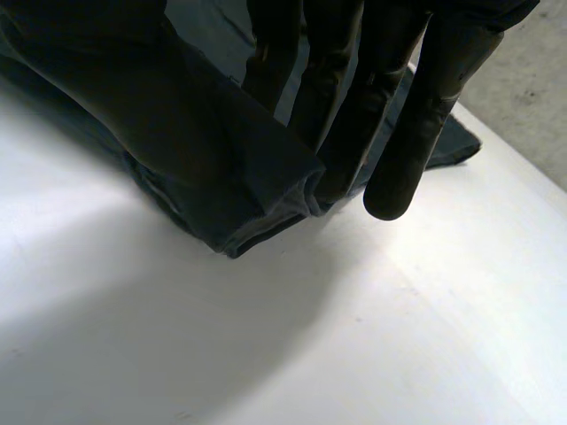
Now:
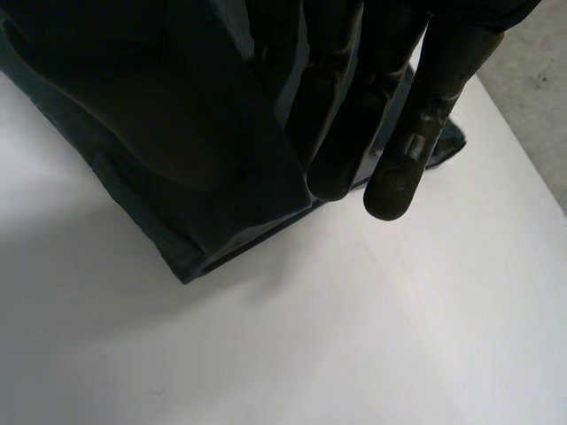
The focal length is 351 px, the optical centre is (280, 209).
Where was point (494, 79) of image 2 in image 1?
[481, 104]
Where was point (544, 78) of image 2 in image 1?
[531, 93]
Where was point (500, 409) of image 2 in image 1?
out of view
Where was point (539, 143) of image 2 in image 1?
[548, 156]
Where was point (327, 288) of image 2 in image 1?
[383, 353]
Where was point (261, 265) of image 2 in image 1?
[290, 336]
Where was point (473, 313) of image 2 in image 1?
out of view
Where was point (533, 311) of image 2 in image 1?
out of view
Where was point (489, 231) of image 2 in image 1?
[540, 251]
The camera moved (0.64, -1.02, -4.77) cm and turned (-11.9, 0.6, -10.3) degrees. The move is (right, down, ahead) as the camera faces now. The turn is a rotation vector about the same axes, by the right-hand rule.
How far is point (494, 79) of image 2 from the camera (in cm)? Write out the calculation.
In image 1: (481, 104)
Lens distortion: small
Corrected for the turn = (481, 104) rotated by (11.9, -0.6, 10.3) degrees = (515, 61)
Disparity in x = 515 - 494 = 21 px
Pixels from centre = 515 - 280 = 235 px
Depth = (focal length * move right - pixels from centre * move ahead) / disparity = (351 * 0.64 - 235 * (-4.77)) / 21 = (224.64 - (-1120.95)) / 21 = 1345.59 / 21 = 64.1 cm
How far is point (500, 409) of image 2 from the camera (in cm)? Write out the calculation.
In image 1: out of view, so can't triangulate
Depth ≈ 26.0 cm
